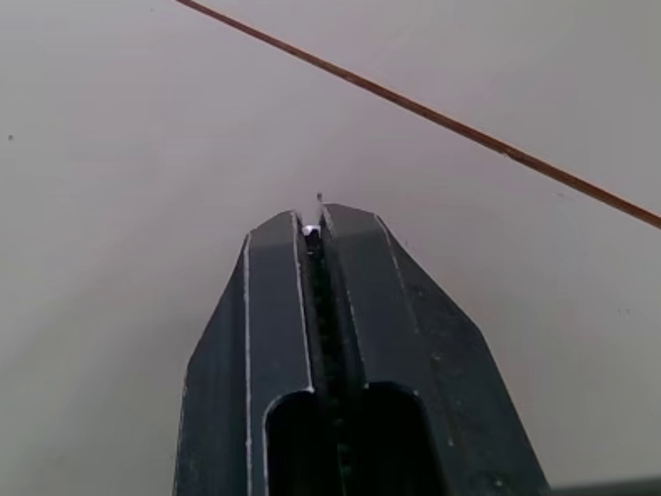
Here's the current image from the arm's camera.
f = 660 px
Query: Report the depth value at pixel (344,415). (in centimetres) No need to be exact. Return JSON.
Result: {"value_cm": 7}
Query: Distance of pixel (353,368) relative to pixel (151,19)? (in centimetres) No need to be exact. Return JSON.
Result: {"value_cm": 13}
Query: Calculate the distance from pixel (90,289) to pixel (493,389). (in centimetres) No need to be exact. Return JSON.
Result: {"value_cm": 8}
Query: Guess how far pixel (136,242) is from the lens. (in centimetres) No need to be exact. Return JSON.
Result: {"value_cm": 12}
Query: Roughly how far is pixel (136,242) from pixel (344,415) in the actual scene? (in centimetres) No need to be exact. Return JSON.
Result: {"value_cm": 7}
